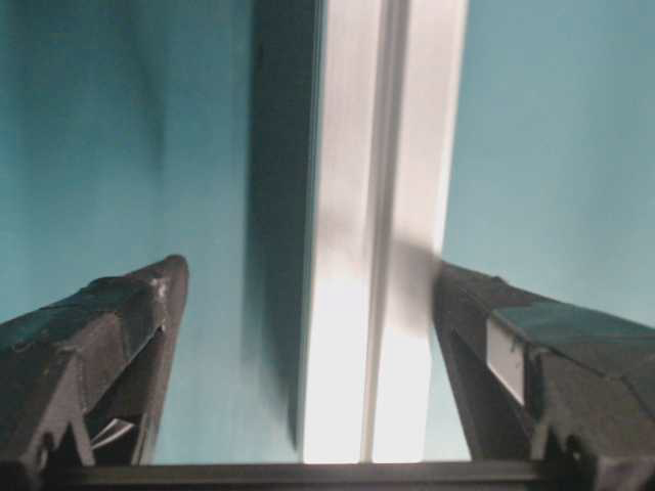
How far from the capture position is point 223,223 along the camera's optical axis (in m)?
0.191

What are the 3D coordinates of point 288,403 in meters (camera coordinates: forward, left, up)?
(0.204, 0.008, -0.051)

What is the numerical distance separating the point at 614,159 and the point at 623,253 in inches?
1.19

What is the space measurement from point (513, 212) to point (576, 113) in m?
0.034

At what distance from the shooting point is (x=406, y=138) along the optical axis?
0.493 ft

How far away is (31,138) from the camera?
18.5cm

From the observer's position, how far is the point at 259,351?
0.657ft

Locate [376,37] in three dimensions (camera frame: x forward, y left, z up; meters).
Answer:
(0.130, -0.012, 0.041)

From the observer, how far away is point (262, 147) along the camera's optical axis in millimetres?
186

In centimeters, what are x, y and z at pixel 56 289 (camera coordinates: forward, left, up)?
(19.6, 7.8, -1.5)

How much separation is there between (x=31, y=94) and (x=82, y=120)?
0.052 feet

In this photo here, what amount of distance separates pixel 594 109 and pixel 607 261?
0.048 metres

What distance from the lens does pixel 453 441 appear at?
0.218 meters

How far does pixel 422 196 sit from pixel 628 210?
0.087 m

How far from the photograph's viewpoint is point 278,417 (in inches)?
8.07

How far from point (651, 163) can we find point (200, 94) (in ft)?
0.447

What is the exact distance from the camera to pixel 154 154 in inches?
7.33

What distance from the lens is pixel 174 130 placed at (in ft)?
0.606
